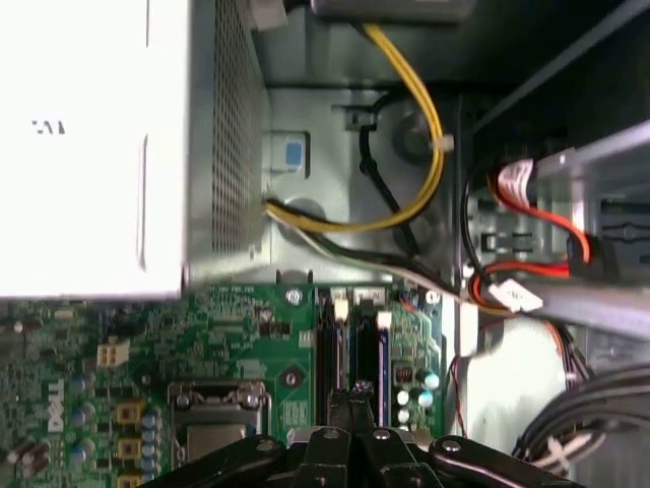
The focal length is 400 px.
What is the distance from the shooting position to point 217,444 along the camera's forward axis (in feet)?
0.666

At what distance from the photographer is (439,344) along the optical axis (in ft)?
0.702

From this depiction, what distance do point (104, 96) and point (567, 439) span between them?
0.197 meters

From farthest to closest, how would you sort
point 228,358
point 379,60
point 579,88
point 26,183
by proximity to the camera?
point 228,358 → point 379,60 → point 579,88 → point 26,183

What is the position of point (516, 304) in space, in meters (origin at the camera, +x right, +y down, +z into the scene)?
(0.070, 0.020, 0.146)

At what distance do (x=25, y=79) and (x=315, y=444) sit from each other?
0.093 meters

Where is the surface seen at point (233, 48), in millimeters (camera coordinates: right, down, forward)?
(-25, -56, 112)

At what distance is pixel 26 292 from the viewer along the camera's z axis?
6.9 centimetres

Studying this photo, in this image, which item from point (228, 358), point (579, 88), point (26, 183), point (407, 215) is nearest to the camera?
point (26, 183)

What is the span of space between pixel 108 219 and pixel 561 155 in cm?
14.5

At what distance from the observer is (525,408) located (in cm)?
23.1

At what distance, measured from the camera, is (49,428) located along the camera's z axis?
0.206m

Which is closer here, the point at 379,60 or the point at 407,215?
the point at 407,215

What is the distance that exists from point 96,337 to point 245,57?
0.525ft

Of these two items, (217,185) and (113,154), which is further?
(217,185)

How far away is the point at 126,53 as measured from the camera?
69mm

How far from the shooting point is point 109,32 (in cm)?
6.9

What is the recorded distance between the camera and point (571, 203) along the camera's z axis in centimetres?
22.4

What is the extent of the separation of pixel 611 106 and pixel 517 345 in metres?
0.152

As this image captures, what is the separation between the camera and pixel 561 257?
22.1 cm

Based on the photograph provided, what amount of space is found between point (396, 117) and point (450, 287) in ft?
0.323

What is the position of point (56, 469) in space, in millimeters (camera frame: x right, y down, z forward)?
(-138, 113, 205)

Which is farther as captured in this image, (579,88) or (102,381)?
(102,381)
